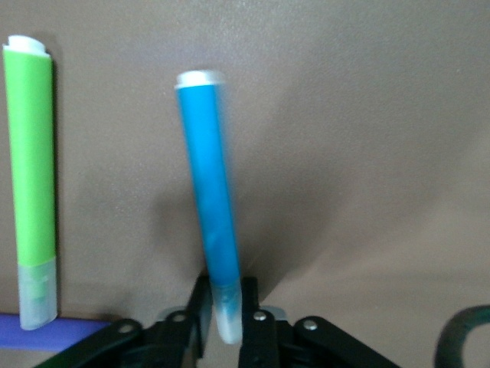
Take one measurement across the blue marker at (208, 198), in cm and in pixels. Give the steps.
Physical size ≈ 12.9 cm
Opposite edges: (198, 71), (220, 336)
Size in pixels = √((220 − 198)² + (336 − 71)²) = 266 px
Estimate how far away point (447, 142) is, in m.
0.139
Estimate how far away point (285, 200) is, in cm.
14.3
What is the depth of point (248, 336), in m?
0.105
